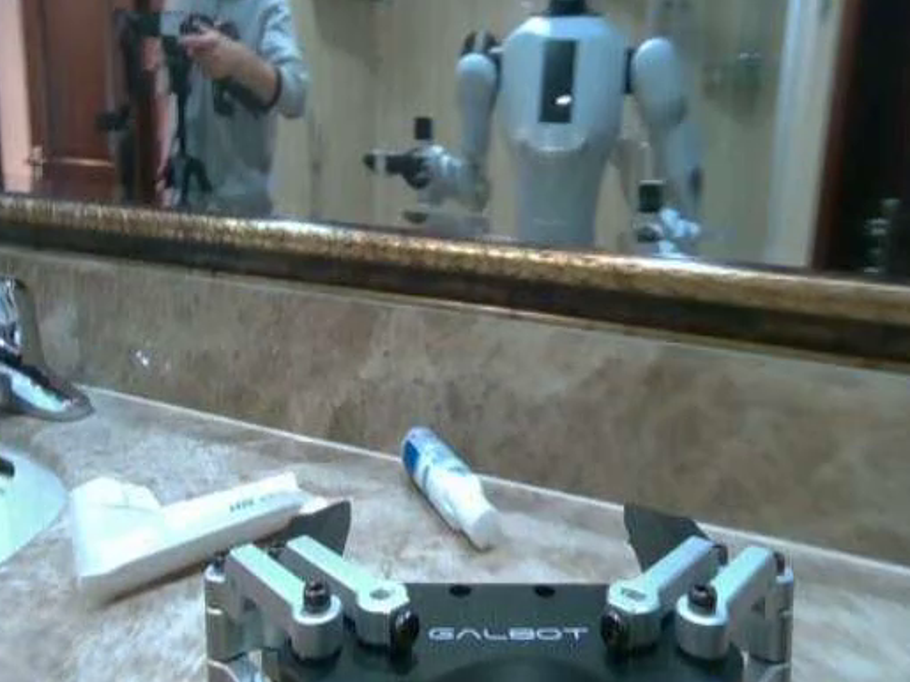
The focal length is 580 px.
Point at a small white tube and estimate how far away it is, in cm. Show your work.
Pixel: (451, 488)
Endpoints: (409, 434), (496, 543)
Size in the image = sqrt((496 - 409)^2 + (543 - 434)^2) = 139 px
True size ≈ 12.8 cm
Distance = focal length * true size / size in the image = 580 * 12.8 / 139 = 53.4 cm
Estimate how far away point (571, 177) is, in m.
1.314
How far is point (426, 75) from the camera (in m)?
3.128
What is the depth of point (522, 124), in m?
1.316
